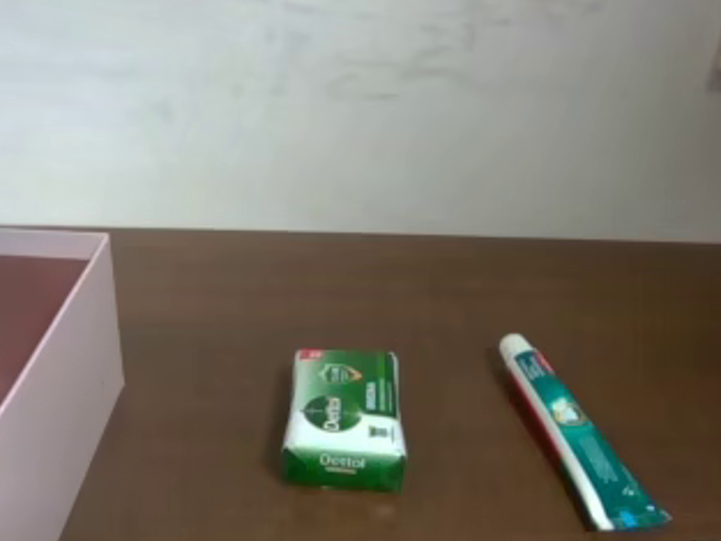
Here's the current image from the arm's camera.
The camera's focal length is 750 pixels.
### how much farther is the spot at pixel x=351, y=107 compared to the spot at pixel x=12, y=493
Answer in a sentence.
The spot at pixel x=351, y=107 is 0.343 m farther back.

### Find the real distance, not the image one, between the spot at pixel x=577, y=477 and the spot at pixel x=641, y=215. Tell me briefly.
approx 0.353 m

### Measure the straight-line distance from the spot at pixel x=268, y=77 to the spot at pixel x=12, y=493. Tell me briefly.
Estimated: 0.400 m.

